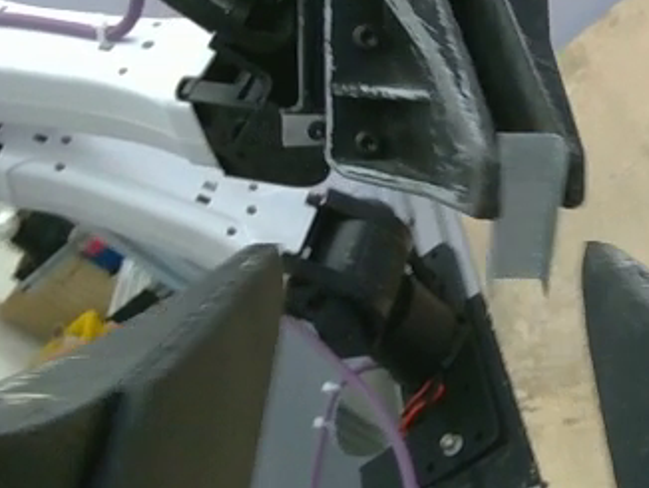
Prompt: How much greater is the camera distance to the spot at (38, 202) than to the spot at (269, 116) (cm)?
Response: 16.0 cm

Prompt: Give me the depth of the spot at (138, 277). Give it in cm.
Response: 120.6 cm

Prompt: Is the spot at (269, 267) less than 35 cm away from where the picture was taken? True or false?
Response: True

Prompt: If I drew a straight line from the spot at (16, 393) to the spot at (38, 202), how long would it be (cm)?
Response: 44.5 cm

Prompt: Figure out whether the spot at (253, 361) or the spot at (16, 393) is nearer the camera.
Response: The spot at (16, 393)

